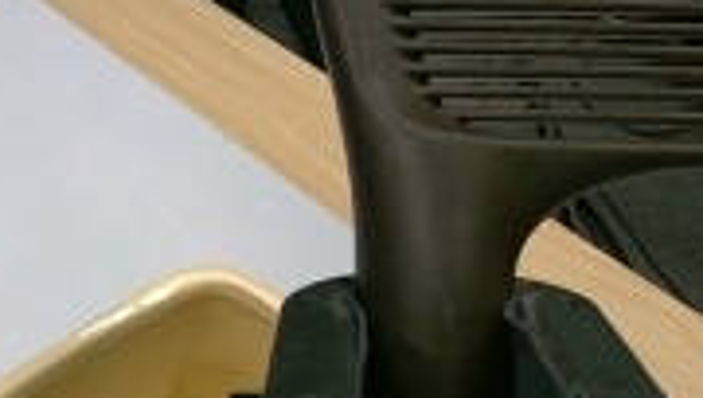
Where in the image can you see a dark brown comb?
(454,224)

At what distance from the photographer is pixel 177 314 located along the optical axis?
7.98 inches

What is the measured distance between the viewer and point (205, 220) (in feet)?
1.225

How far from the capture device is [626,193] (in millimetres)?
1431

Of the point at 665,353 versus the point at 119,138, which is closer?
the point at 665,353

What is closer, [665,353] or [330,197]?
[665,353]

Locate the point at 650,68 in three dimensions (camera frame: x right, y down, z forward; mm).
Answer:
(33, -14, 96)

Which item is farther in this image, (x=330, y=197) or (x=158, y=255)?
(x=330, y=197)

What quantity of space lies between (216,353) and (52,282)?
0.487 feet

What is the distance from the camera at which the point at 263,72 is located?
494 millimetres

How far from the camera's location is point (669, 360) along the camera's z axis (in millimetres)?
366

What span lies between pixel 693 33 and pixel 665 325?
311 mm

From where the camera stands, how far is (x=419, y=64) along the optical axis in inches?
3.71

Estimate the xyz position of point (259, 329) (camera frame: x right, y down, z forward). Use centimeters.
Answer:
(-2.2, 3.2, 20.5)

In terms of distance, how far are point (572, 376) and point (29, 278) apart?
0.301 metres

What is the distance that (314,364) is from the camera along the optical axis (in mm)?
80

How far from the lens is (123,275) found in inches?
13.62

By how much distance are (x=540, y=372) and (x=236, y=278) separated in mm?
129
